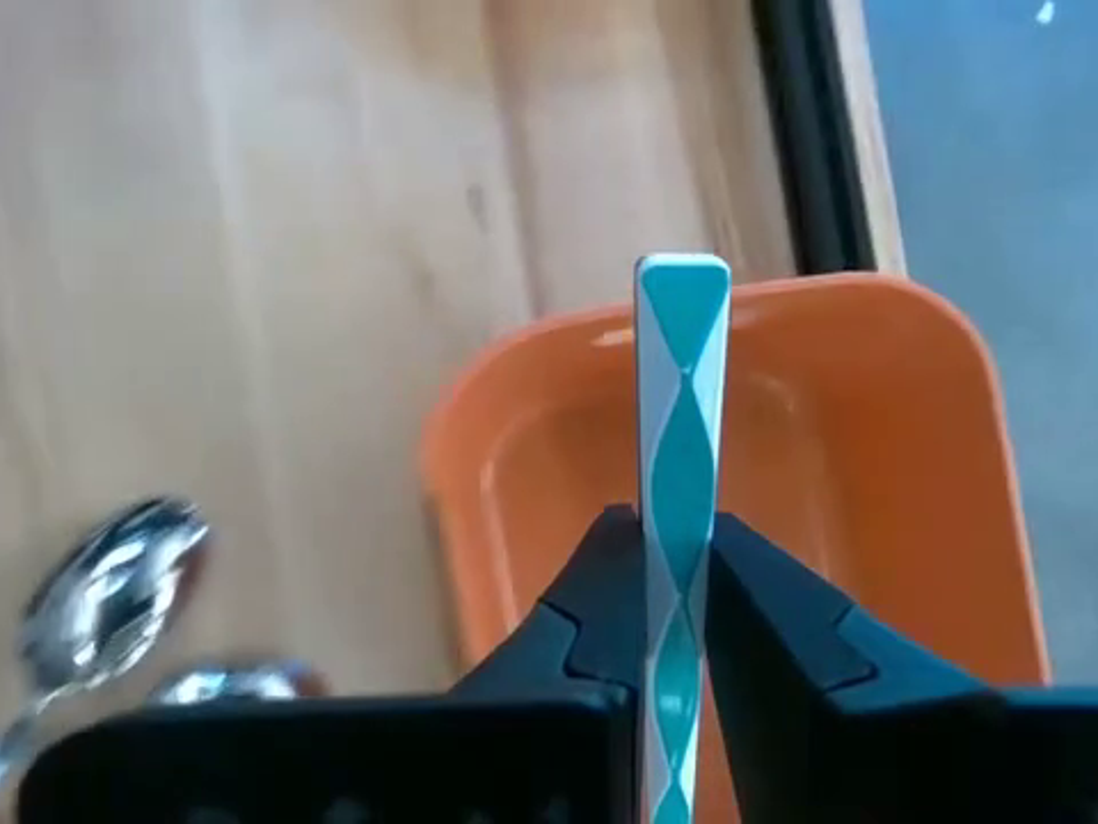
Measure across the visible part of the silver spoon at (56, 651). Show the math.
Physical size ≈ 2.7 cm
Edge pixels: (22, 618), (92, 687)
Size in pixels = √((92 - 22)² + (687 - 618)²) = 98 px
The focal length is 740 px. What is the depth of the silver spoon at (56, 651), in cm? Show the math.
Distance = focal length × physical size / size in pixels = 740 × 2.7 / 98 = 20.4 cm
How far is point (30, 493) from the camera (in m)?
0.203
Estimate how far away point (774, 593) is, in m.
0.076
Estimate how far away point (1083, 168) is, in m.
1.159
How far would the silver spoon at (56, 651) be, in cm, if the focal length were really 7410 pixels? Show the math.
Distance = focal length × physical size / size in pixels = 7410 × 2.7 / 98 = 204.2 cm
